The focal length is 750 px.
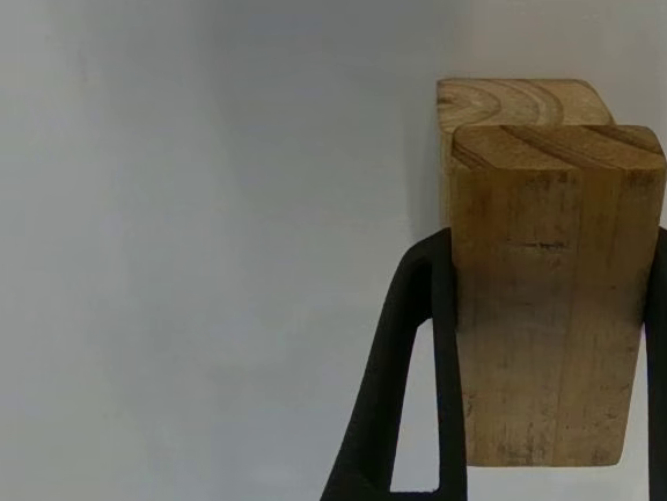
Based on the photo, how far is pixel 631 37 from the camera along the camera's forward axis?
133mm

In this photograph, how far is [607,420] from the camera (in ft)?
0.417

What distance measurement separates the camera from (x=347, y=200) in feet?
0.508

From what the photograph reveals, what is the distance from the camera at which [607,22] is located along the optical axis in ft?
0.435

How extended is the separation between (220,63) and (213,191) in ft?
0.085

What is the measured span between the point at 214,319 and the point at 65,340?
0.033 m

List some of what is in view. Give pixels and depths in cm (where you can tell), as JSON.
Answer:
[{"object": "solid block", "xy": [548, 328], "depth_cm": 11.9}, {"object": "arched block", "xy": [511, 101]}]

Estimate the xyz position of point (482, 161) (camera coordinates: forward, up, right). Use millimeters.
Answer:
(109, 13, 22)

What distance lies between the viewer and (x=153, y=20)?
14.3 centimetres

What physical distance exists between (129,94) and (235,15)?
0.026 metres

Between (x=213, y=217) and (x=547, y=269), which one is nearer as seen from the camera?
(x=547, y=269)

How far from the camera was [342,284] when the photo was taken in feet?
0.538

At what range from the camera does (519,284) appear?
0.115 m

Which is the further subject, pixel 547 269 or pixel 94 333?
pixel 94 333

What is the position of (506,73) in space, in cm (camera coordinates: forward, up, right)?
(13.9, 3.3, 3.3)

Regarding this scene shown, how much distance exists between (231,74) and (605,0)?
7.0cm

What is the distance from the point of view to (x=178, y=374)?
0.178 metres

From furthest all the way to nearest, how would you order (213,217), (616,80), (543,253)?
1. (213,217)
2. (616,80)
3. (543,253)
